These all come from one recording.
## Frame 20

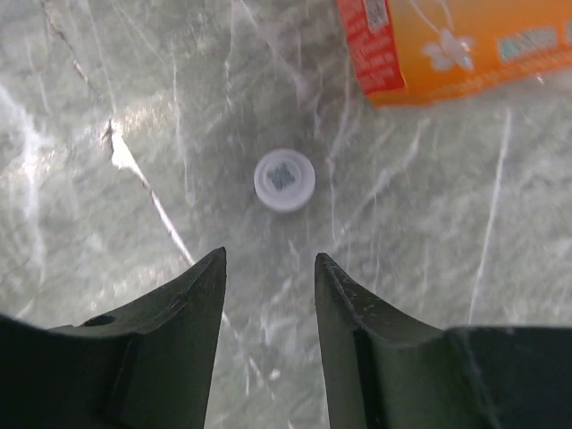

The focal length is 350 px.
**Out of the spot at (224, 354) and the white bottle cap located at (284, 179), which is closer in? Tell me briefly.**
The white bottle cap located at (284, 179), it seems.

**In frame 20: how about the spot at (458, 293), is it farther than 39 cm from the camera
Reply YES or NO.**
NO

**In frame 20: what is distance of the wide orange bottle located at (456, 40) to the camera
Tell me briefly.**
Looks like 11.0 cm.

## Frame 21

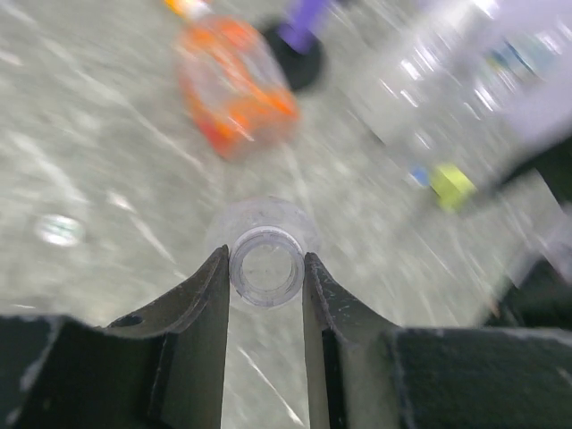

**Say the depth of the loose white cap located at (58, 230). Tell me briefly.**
Maybe 34.7 cm.

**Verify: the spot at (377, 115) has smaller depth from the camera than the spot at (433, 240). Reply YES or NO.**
YES

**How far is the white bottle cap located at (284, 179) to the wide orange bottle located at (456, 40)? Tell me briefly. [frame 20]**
roughly 10.1 cm

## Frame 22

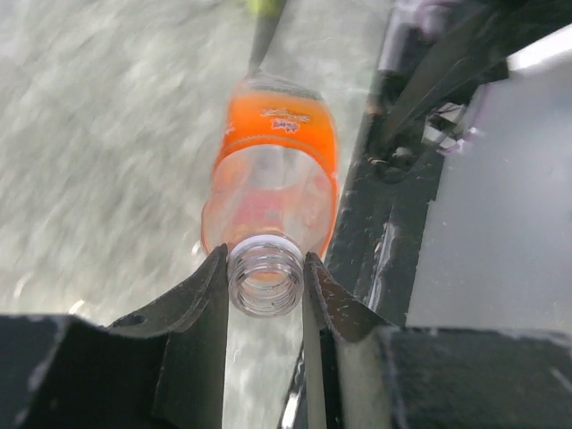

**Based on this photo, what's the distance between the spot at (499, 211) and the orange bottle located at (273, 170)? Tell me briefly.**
Estimated: 45.1 cm.

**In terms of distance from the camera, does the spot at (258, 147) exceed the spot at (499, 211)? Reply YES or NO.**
NO

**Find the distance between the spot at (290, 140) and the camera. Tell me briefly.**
Somewhere near 15.1 cm.

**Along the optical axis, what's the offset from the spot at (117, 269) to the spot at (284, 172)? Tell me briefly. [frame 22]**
Just about -15.9 cm.

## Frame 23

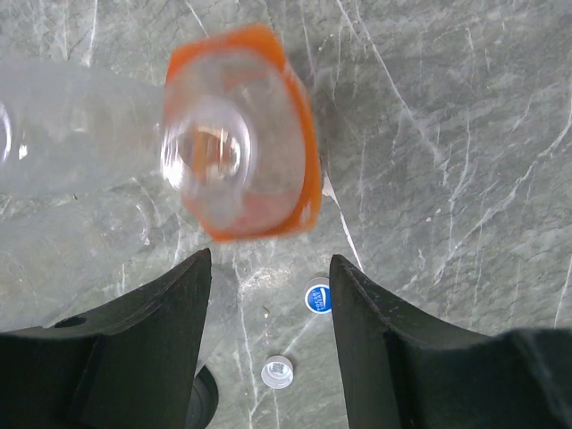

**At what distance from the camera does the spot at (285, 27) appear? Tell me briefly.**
Somewhere near 27.4 cm.

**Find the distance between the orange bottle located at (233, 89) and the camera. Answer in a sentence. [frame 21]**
Its depth is about 37.3 cm.

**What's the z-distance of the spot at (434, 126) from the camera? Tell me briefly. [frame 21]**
Close to 38.9 cm.

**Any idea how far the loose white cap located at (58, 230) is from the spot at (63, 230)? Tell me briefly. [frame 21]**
Looks like 0.4 cm.

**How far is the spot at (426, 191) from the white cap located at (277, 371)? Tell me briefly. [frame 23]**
Just about 22.5 cm.

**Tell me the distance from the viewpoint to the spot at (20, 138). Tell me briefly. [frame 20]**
Around 15.9 cm.

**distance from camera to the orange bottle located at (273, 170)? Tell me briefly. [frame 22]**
14.6 cm, roughly.

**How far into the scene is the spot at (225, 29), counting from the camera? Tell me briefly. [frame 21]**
Somewhere near 39.8 cm.

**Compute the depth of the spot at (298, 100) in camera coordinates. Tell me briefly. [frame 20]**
Roughly 17.6 cm from the viewpoint.

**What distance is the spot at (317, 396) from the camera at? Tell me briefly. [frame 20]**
24.0 cm, roughly.

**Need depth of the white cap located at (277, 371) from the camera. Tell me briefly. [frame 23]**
Roughly 35.1 cm from the viewpoint.

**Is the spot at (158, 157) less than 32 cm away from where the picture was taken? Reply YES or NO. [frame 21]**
NO

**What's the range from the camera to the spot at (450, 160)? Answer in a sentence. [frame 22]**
I'd say 46.0 cm.

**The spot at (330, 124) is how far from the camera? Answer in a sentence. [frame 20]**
I'd estimate 18.3 cm.

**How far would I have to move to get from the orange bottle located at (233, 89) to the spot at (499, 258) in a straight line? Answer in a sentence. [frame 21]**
I get 47.0 cm.

